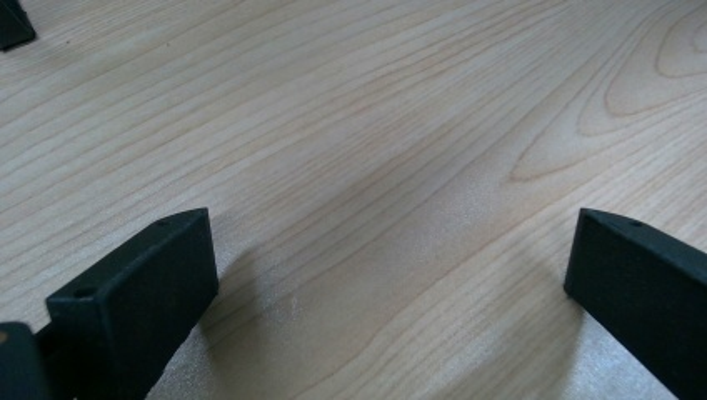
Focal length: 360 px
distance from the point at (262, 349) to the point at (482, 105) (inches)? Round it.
5 inches.
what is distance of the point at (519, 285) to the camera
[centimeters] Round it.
13 centimeters.
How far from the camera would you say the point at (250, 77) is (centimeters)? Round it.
18 centimeters.
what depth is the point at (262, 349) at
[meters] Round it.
0.12 meters.
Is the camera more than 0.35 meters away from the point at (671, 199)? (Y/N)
N.
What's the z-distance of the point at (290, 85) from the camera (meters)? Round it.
0.17 meters.
